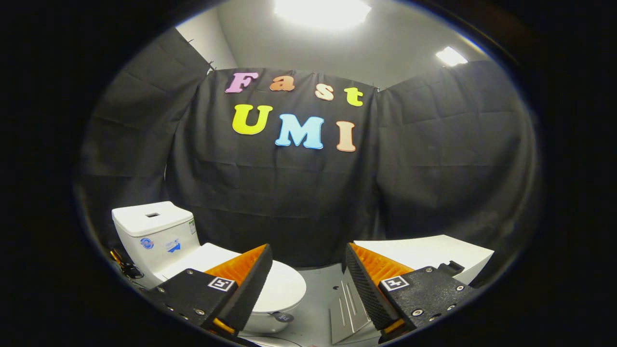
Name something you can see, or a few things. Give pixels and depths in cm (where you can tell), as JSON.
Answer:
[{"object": "white toilet", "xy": [159, 241]}, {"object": "cloth wall", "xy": [289, 203], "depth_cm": 110.3}, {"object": "ridged grey metal plate", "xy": [347, 309]}, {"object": "booth floor", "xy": [318, 298]}, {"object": "white angular fixture", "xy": [433, 253]}]

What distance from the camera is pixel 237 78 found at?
110.3 centimetres

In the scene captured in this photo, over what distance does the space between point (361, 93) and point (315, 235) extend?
5.283 ft

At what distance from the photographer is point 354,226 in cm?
121.7

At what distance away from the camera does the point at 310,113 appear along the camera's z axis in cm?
120.9

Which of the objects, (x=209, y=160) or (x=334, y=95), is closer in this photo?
(x=209, y=160)

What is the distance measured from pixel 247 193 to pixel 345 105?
3.965 feet

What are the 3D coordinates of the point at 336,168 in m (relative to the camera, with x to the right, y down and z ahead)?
(0.182, -0.097, 1.206)

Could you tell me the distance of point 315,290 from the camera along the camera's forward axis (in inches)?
30.72

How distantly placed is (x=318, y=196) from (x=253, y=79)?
4.559ft

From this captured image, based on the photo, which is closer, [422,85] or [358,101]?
[422,85]

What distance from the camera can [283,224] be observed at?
1081 mm

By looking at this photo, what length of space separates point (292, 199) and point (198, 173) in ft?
2.477

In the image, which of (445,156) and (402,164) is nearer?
(445,156)

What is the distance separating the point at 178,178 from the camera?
863 mm

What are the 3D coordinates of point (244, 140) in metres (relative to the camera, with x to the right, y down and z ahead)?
(-0.513, -0.339, 1.074)

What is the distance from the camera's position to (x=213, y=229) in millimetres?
947

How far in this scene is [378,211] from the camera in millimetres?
1160
